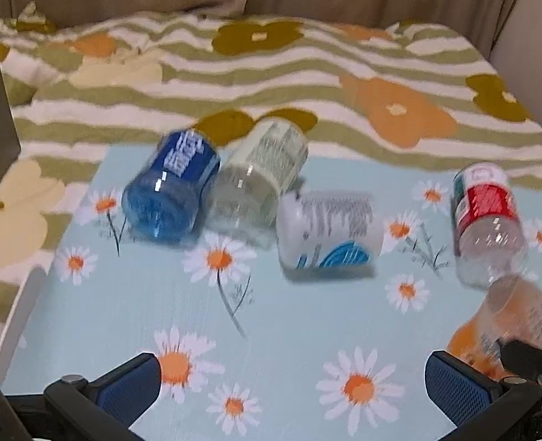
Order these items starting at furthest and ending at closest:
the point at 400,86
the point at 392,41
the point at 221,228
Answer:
1. the point at 392,41
2. the point at 400,86
3. the point at 221,228

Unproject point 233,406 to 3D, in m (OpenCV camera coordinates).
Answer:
(-0.026, 0.122, 0.254)

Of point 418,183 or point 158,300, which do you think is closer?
point 158,300

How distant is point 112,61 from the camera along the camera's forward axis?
0.930m

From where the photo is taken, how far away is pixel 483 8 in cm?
123.5

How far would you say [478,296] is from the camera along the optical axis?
334 mm

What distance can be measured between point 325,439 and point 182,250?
0.191 meters

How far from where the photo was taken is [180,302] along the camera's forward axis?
30.9cm

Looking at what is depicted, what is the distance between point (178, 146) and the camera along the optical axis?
0.346m

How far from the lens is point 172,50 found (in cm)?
102.9

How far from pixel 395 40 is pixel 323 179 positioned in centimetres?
105.9

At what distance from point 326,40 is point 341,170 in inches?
29.84

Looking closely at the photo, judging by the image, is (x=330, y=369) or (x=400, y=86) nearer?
(x=330, y=369)

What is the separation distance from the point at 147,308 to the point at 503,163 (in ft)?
2.497

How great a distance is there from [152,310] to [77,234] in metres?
0.112

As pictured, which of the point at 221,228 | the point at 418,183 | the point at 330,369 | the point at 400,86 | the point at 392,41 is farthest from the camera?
the point at 392,41

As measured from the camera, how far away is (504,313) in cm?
21.8

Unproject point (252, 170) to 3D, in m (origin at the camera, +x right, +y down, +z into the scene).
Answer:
(-0.015, -0.041, 0.332)

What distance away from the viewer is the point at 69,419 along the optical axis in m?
0.073

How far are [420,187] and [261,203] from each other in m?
0.195

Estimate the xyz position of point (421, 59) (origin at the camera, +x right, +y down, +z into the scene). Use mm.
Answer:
(448, -501, 1137)

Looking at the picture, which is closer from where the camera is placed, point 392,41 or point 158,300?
point 158,300

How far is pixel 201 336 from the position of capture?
0.951 ft
